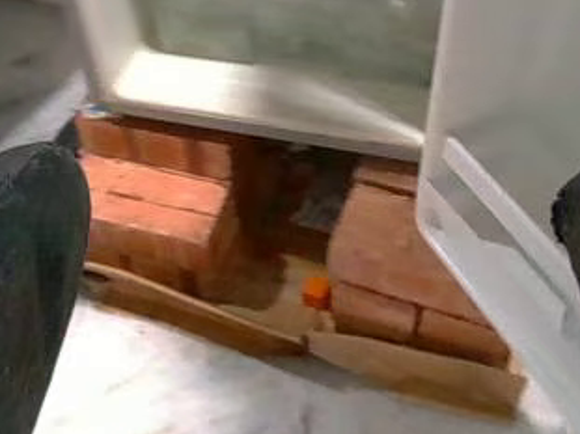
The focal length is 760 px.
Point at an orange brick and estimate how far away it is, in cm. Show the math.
Location: (373, 315)
Edge pixels: (333, 305), (414, 325)
Apparent size = √((414 − 333)² + (325 − 305)²) = 83 px
True size ≈ 8.9 cm
Depth = focal length × true size ÷ apparent size = 760 × 8.9 ÷ 83 = 81.5 cm
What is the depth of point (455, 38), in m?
0.515
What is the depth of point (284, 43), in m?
0.859
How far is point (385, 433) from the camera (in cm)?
82.6
